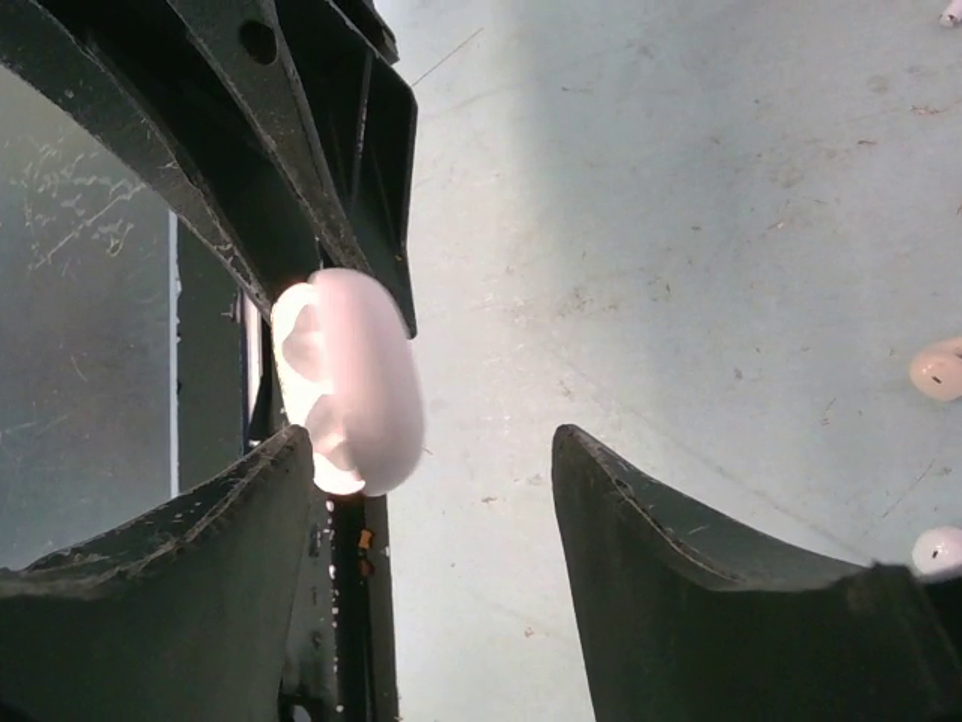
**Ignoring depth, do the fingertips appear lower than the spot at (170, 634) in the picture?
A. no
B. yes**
A

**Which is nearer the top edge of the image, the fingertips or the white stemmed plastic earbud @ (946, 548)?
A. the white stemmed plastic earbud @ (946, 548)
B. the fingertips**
B

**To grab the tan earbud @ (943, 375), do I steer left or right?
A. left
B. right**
B

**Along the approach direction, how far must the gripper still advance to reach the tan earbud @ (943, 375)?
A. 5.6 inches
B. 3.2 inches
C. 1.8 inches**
C

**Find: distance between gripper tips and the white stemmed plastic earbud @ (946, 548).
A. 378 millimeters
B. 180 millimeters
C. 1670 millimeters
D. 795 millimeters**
B

